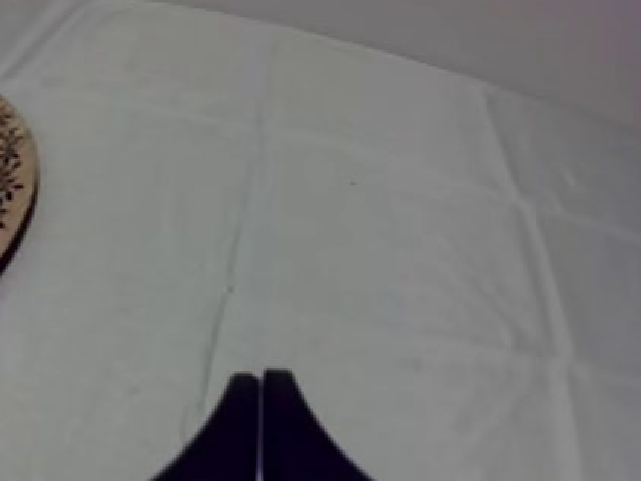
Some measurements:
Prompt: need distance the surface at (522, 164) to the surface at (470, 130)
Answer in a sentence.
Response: The direct distance between the surface at (522, 164) and the surface at (470, 130) works out to 5.9 cm.

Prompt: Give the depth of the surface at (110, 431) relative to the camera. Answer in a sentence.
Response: From where the picture was taken, the surface at (110, 431) is about 25.7 cm away.

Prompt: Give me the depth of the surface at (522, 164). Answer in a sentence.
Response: Looking through the camera, the surface at (522, 164) is about 53.2 cm away.

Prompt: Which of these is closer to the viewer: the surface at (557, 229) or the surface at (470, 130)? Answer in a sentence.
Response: When the surface at (557, 229) and the surface at (470, 130) are compared by distance to the camera, the closer is the surface at (557, 229).

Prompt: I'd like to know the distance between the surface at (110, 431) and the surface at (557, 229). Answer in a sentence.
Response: The vector from the surface at (110, 431) to the surface at (557, 229) has a length of 38.2 cm.

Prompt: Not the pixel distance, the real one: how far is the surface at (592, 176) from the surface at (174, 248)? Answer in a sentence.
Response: From the surface at (592, 176) to the surface at (174, 248) it is 42.6 cm.

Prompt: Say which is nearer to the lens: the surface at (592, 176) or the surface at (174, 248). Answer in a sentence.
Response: Weighing the surface at (592, 176) against the surface at (174, 248) for camera distance, the nearer is the surface at (174, 248).

